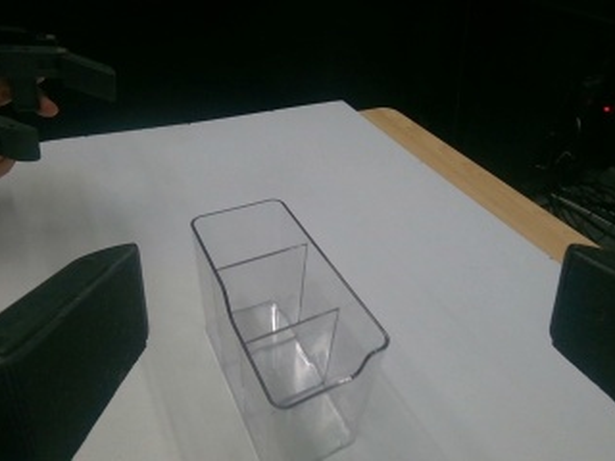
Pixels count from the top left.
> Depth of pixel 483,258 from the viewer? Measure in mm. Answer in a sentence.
Its depth is about 414 millimeters.
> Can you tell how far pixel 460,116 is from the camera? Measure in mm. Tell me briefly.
Somewhere near 1662 millimeters.
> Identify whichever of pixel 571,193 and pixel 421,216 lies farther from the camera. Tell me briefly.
pixel 571,193
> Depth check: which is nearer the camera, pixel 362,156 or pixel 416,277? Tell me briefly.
Pixel 416,277, I think.
